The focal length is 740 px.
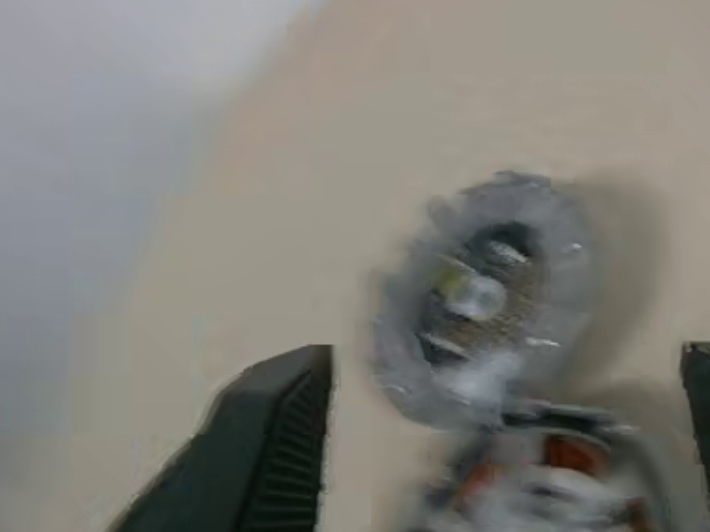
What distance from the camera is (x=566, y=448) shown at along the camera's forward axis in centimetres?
19.5

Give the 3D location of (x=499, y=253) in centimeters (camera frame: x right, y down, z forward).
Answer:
(4.9, -0.4, 25.0)

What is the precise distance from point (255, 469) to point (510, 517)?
0.481 feet

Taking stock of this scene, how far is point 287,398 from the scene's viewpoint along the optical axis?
0.081 metres

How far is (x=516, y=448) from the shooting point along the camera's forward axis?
0.672ft

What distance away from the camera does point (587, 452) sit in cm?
19.0

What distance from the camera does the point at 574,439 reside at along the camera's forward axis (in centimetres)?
19.5

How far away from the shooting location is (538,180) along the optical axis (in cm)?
24.7

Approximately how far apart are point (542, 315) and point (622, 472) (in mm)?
59

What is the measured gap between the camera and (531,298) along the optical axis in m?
0.232

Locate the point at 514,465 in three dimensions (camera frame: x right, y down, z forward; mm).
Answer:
(45, 56, 204)

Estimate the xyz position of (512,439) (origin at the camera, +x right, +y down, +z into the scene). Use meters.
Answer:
(0.045, 0.049, 0.207)

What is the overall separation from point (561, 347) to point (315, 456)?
142mm

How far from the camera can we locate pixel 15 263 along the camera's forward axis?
98.0 centimetres

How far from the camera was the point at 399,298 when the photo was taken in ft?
0.890

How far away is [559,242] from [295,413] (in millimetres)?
168
